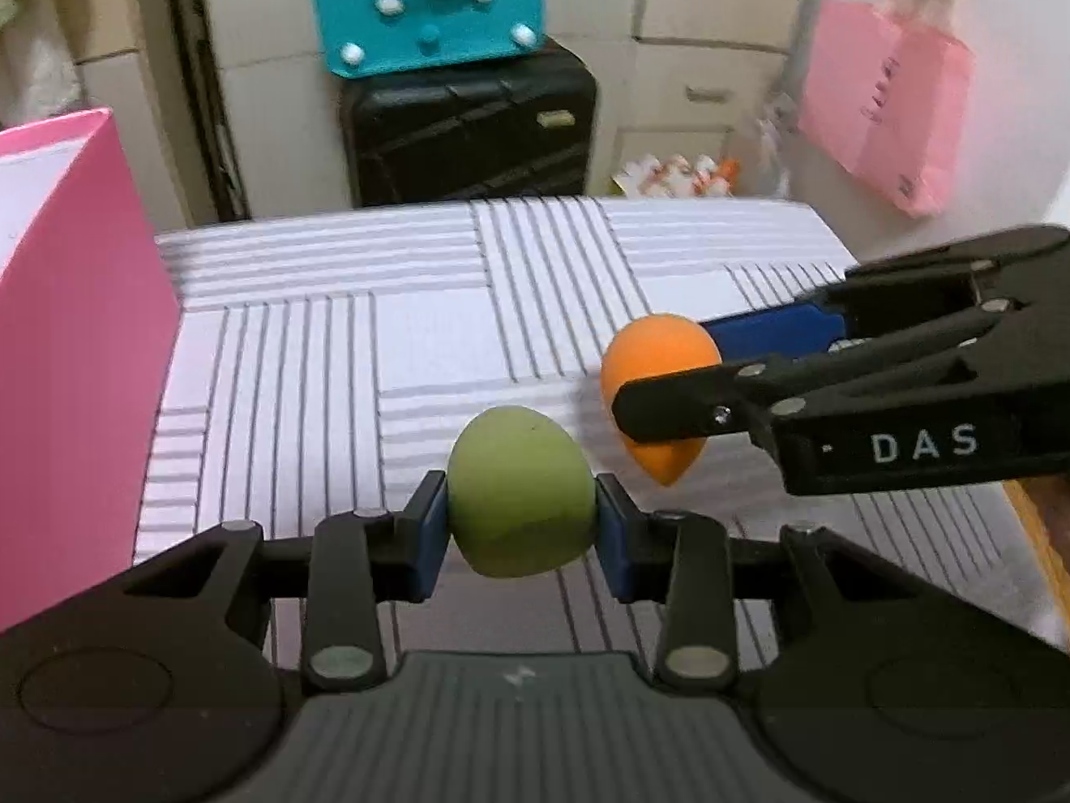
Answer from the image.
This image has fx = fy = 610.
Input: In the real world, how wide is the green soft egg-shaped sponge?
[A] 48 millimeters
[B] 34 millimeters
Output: B
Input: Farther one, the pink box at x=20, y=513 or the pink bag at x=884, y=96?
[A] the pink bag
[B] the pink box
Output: A
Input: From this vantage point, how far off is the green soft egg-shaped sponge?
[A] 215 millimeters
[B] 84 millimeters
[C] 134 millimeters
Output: C
